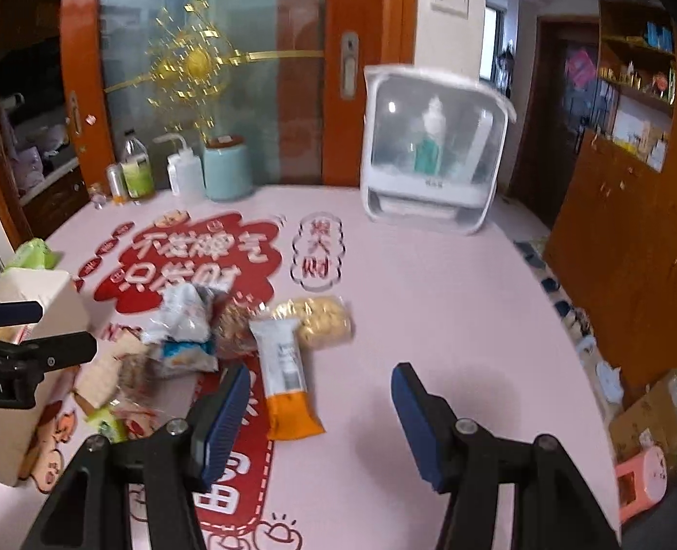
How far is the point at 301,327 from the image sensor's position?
325mm

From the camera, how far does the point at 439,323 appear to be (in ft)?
1.236

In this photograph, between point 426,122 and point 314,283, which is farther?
point 426,122

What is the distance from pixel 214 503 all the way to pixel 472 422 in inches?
9.62

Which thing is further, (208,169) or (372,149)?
(208,169)

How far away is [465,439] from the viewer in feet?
0.223

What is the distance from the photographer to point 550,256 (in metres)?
1.757

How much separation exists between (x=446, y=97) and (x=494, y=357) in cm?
43.1

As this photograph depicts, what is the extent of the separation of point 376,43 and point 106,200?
0.807 meters

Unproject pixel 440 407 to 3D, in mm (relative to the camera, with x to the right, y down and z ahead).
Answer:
(33, 41, 84)

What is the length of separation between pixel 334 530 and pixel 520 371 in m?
0.288

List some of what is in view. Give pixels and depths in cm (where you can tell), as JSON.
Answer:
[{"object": "pink stool", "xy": [640, 481]}, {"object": "orange-and-white packet", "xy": [286, 374], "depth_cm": 27.1}]

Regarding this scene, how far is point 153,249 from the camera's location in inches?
18.56

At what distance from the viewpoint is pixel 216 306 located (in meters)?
0.352

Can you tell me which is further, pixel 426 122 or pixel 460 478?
pixel 426 122

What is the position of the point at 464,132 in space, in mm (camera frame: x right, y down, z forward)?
(228, -257, 455)

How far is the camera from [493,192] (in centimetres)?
49.7

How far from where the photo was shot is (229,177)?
1.921 feet
